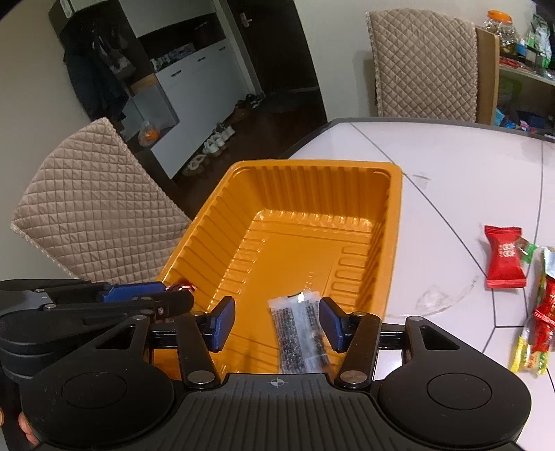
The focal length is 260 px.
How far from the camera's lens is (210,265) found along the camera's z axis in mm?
294

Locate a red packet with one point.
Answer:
(504, 256)

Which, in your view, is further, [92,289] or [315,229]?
[315,229]

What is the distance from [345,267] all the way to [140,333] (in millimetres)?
230

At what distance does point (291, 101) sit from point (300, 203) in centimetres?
259.3

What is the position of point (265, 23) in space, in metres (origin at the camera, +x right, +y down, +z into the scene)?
(-0.137, -2.334, 2.066)

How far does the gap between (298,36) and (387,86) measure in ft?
6.402

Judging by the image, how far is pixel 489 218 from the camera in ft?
0.806

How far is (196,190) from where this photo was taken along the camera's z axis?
188.9 centimetres

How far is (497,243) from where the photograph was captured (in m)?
0.199

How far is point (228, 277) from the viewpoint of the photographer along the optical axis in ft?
1.011

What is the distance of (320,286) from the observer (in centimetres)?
26.5

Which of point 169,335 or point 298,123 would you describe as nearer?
point 169,335

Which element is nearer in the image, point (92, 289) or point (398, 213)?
point (92, 289)

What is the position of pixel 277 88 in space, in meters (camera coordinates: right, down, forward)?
(-0.007, -1.805, 2.724)

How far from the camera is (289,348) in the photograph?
8.33 inches

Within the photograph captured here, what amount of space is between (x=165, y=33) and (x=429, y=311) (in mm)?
2618

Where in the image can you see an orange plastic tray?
(215, 228)

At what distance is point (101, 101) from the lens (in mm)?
1380
